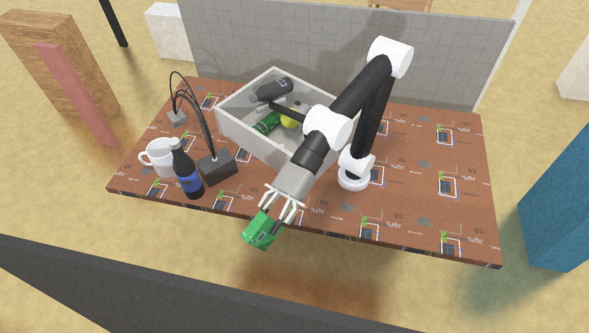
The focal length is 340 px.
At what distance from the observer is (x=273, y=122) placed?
1198 millimetres

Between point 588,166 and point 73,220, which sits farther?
point 73,220

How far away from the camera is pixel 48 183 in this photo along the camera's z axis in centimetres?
227.8

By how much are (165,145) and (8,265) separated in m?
0.505

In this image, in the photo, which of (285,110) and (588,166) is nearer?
(285,110)

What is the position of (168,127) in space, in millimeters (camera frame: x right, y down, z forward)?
(-461, -142, 1259)

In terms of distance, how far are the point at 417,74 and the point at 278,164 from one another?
68.1 cm

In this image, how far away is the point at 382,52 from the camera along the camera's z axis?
0.795 m

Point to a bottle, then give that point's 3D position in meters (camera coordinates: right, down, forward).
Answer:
(185, 171), at (-0.299, 0.012, 0.949)

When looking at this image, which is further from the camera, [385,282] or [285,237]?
[285,237]

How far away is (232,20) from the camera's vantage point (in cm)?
134.1

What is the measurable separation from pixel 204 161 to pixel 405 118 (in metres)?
0.730

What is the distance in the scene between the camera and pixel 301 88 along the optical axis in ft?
4.049

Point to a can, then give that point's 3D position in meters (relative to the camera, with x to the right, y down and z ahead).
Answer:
(268, 123), at (-0.090, -0.148, 1.188)

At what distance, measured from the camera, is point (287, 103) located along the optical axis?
1325 mm

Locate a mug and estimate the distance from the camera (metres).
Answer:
(158, 152), 1.122 metres

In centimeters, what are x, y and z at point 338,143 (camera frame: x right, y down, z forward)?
(9.3, -4.9, 73.7)

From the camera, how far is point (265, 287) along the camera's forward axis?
180.8 centimetres

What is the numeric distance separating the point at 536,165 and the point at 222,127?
7.066 feet

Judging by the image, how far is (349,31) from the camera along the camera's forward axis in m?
1.265
